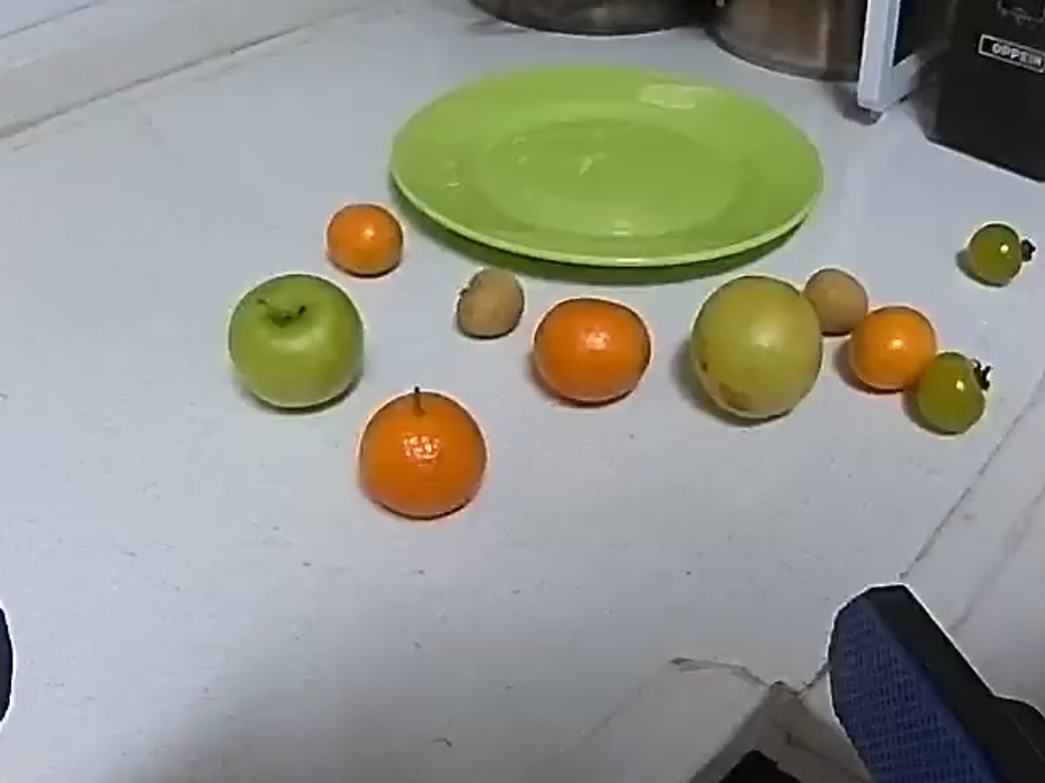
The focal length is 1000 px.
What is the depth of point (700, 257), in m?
0.411
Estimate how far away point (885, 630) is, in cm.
9.1
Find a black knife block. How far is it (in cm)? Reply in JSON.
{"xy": [1028, 62], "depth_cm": 47.4}
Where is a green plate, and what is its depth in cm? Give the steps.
Pixel: (553, 165)
Edges: (391, 167), (821, 167)
Size in the image = 821 - 391 = 430 px
Actual size ~ 22.0 cm
Distance from the camera = focal length * actual size / size in the image = 1000 * 22.0 / 430 = 51.2 cm
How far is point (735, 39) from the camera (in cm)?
64.7
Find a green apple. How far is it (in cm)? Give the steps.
Pixel: (291, 339)
Edges: (228, 341), (362, 341)
Size in the image = 362 - 228 = 134 px
Actual size ~ 4.8 cm
Distance from the camera = focal length * actual size / size in the image = 1000 * 4.8 / 134 = 35.8 cm
